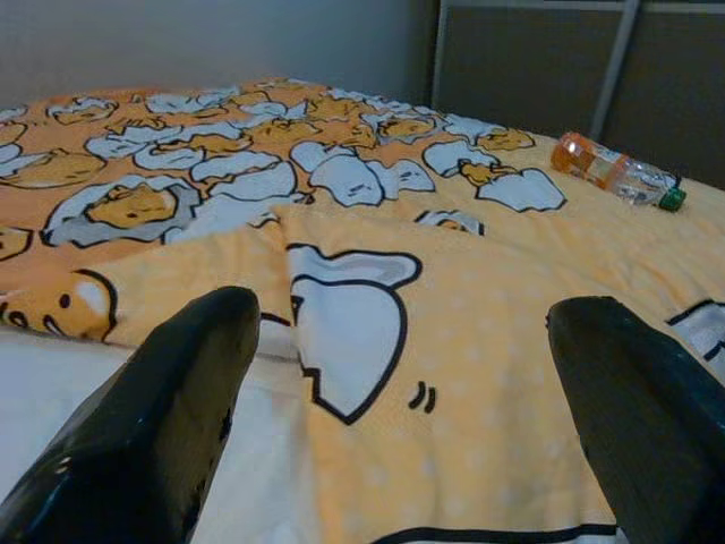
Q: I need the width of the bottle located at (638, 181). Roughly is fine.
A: 6 centimeters
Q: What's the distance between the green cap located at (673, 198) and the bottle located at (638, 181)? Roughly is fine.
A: 5 centimeters
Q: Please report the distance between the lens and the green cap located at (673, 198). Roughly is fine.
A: 59 centimeters
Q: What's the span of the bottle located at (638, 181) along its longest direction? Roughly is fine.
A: 18 centimeters
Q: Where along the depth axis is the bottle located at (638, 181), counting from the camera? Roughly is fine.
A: 62 centimeters
